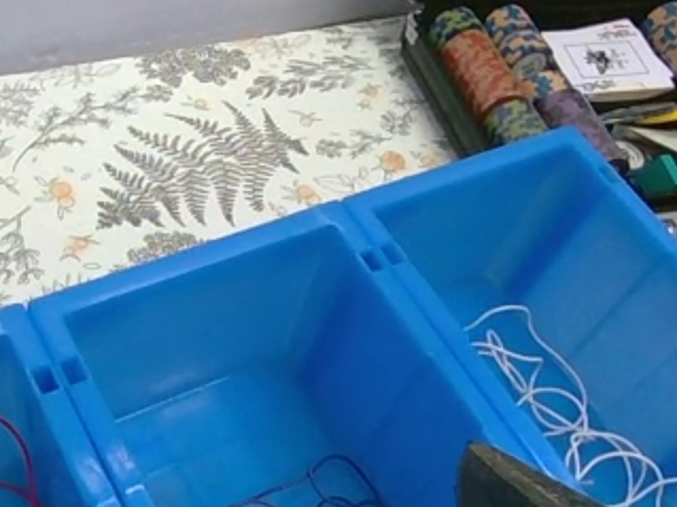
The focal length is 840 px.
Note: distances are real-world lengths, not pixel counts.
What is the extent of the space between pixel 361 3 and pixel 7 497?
1.570 ft

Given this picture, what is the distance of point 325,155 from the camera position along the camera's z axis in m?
0.575

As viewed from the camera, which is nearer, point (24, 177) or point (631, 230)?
point (631, 230)

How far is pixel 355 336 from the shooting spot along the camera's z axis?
0.392m

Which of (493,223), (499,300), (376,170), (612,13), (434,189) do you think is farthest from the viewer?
(612,13)

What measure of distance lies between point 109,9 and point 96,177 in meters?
0.133

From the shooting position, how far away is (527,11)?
67.7 centimetres

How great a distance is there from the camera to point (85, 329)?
0.332 m

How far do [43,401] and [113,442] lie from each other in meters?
0.030

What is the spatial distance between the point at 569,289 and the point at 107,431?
29.0 cm

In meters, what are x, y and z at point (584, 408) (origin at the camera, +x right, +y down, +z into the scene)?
(0.139, 0.089, 0.488)

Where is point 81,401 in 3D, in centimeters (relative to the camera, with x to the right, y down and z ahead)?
(-9.4, 5.4, 29.5)

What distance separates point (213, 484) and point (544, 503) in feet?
1.021

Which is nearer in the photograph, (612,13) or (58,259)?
(58,259)

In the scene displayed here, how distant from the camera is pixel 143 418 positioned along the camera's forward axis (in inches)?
16.16

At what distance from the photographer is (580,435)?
47.3cm

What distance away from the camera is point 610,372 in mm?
477

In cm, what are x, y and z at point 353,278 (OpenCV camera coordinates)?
(0.6, 1.2, 38.1)

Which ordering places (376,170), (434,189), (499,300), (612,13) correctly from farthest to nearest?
(612,13)
(376,170)
(499,300)
(434,189)

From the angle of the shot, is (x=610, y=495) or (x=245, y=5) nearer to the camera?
(x=610, y=495)

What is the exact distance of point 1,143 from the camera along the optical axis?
20.08 inches

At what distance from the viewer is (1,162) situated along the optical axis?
50.0cm

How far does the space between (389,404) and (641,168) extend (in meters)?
0.319
